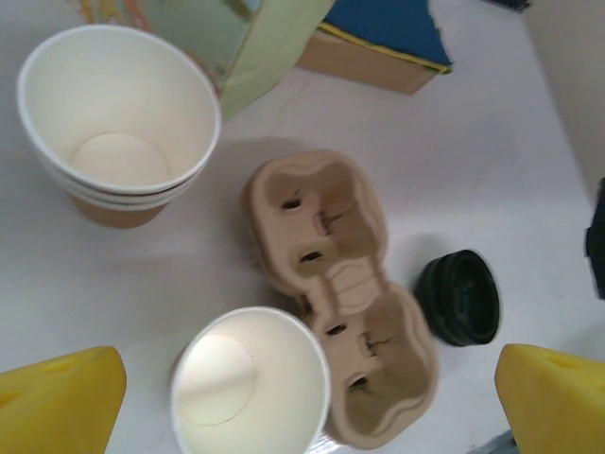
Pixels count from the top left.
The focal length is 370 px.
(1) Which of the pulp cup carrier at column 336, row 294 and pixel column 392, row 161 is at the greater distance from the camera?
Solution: Pixel column 392, row 161 is the farther one.
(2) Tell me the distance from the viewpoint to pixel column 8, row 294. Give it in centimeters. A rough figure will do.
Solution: It's about 23cm away.
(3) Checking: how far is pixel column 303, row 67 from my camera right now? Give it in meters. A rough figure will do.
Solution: It's 0.39m away.
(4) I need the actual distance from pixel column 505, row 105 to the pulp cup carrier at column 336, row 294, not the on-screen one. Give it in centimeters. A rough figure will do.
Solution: Roughly 49cm.
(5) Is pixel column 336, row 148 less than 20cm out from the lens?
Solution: no
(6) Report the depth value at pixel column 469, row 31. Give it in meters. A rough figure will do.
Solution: Roughly 0.58m.
